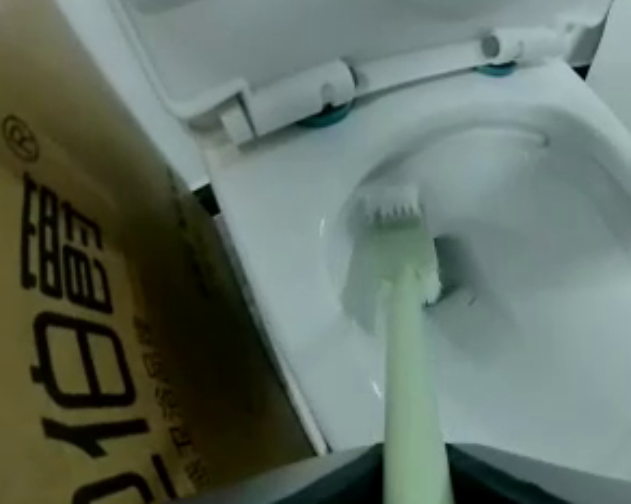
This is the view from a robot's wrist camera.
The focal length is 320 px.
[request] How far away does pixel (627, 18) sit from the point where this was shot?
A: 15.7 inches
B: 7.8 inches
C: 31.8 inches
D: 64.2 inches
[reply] A
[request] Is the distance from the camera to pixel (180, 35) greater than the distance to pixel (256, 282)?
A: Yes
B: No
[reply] B
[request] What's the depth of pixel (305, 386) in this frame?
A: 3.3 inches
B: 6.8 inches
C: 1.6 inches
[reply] B
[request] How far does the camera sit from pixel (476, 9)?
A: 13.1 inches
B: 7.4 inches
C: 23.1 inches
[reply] B
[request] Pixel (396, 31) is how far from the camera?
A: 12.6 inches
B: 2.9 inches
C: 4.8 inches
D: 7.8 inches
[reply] D
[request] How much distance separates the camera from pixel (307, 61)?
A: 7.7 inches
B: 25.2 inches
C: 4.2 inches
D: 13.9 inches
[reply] A
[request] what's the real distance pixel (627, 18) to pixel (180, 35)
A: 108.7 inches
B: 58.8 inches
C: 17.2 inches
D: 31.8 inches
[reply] D
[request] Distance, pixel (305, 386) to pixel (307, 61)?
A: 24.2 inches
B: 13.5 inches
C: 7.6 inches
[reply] C
